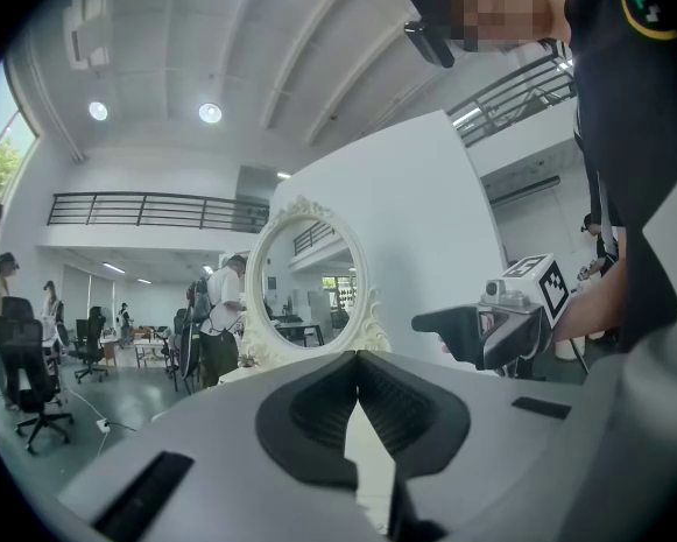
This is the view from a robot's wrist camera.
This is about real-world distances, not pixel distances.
How far are pixel column 467, row 174 and pixel column 359, row 315 from each other? No need to be exact.
=> 79 cm
hey which is further back, pixel column 265, row 288 or pixel column 359, row 315
=> Pixel column 265, row 288
Report the depth value at pixel column 448, row 265. No need to be exact.
=> 70 cm
For this image, is pixel column 201, row 159 less than 850 cm away from the camera?
=> Yes
how far away is pixel column 319, row 343 from the camera in this shot
No need to be exact.
=> 73 cm
From the camera's point of view, which is nearer: pixel column 467, row 174 or pixel column 214, row 191?
=> Pixel column 467, row 174
What's the as-the-crow-flies distance from pixel column 265, row 288 to pixel column 214, row 191? No need to be exact.
=> 442 cm
From pixel column 319, row 343, how far is pixel column 448, row 265? No need to be exact.
=> 66 cm
